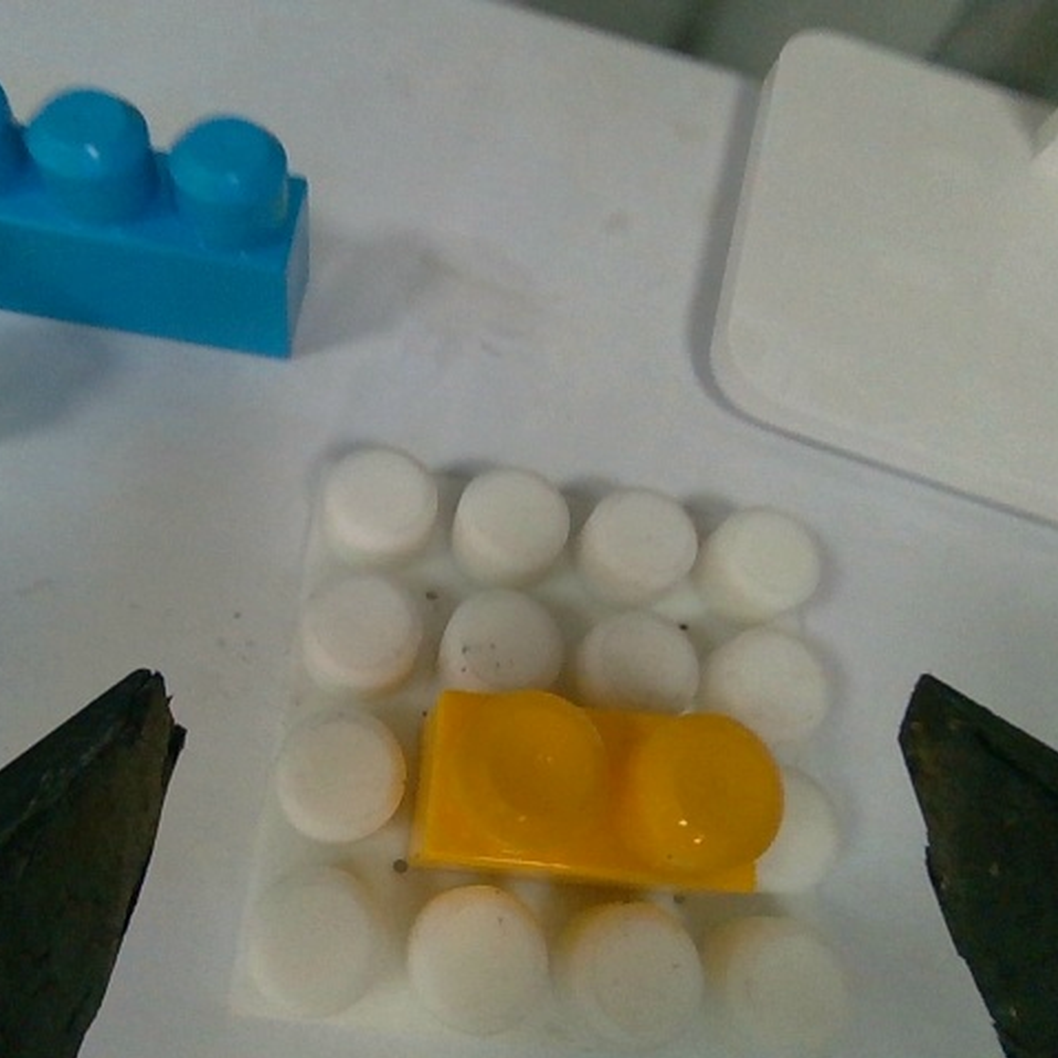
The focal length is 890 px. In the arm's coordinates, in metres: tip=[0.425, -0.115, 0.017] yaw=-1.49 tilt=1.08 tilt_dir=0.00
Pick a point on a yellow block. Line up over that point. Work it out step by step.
Yellow block: at (597, 787)
Going straight down, the gripper lands at: (437, 840)
Gap right in the image ≈ 0.026 m
Gap up in the image ≈ 0.007 m
Image right, in the arm's axes = (cos(yaw), sin(yaw)) = (cos(-1.49), sin(-1.49)) = (0.081, -0.997)
Image up, in the arm's axes = (-sin(yaw), cos(yaw)) = (0.997, 0.081)
Move = gap right * image right + gap up * image up = 0.026 * (0.081, -0.997) + 0.007 * (0.997, 0.081) = (0.009, -0.025) m
Target = tip + move = (0.425, -0.115) + (0.009, -0.025) = (0.434, -0.140) m
Distance to move = sqrt(0.009^2 + (-0.025)^2) = 0.027 m
Lined up already (within 0.02 m)? 0.027 >= 0.02, so no
